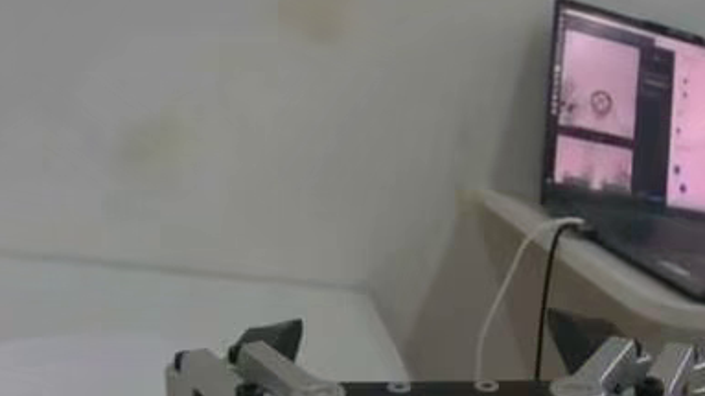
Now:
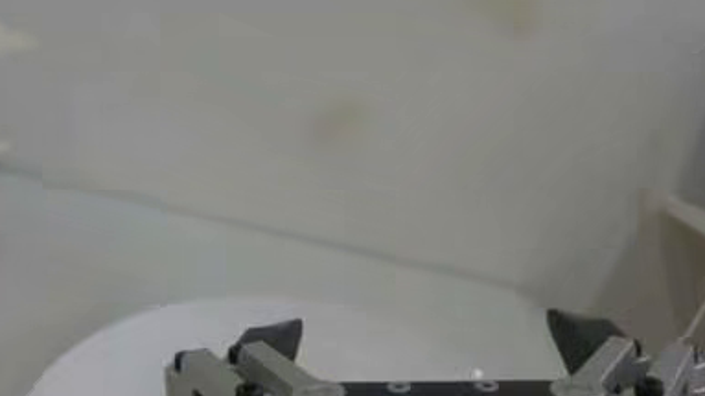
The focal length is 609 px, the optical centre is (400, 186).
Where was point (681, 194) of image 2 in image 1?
[494, 185]
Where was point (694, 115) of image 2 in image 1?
[497, 110]
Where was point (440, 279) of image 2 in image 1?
[268, 290]
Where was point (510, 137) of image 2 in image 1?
[325, 145]
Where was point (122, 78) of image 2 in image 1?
out of view
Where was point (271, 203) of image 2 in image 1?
[83, 233]
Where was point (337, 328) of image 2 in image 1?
[133, 356]
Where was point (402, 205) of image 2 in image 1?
[223, 222]
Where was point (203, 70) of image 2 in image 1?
out of view
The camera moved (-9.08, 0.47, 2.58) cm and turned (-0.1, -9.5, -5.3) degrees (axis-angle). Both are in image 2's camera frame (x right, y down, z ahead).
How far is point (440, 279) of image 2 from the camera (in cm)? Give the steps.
Same point in image 1: (268, 290)
Lens distortion: small
Corrected for the turn = (268, 290) rotated by (0.1, 9.5, 5.3) degrees = (362, 279)
Parallax in x = 362 - 440 = -78 px
Pixels from centre = 362 - 400 = -38 px
Depth = (focal length * move right - pixels from centre * move ahead) / parallax = (609 * (-9.08) - (-38) * 2.58) / (-78) = (-5529.72 - (-98.04)) / (-78) = -5431.68 / (-78) = 69.6 cm
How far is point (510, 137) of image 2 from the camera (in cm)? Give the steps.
Same point in image 1: (325, 145)
Lens distortion: small
Corrected for the turn = (325, 145) rotated by (0.1, 9.5, 5.3) degrees = (430, 142)
Parallax in x = 430 - 510 = -80 px
Pixels from centre = 430 - 400 = 30 px
Depth = (focal length * move right - pixels from centre * move ahead) / parallax = (609 * (-9.08) - 30 * 2.58) / (-80) = (-5529.72 - 77.4) / (-80) = -5607.12 / (-80) = 70.1 cm
